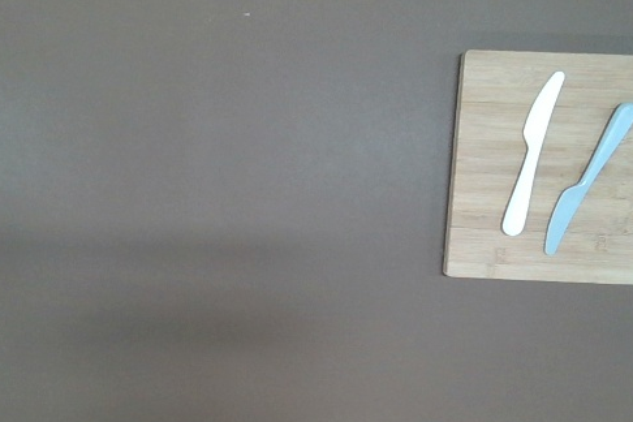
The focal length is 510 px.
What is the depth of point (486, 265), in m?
0.554
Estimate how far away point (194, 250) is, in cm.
57.0
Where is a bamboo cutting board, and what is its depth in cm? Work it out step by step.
Location: (623, 237)
Edges: (578, 282), (586, 55)
Apparent size = sqrt((586 - 578)^2 + (282 - 55)^2) = 227 px
Physical size ≈ 23.9 cm
Depth = focal length * physical size / apparent size = 510 * 23.9 / 227 = 53.7 cm
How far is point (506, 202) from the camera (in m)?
0.542
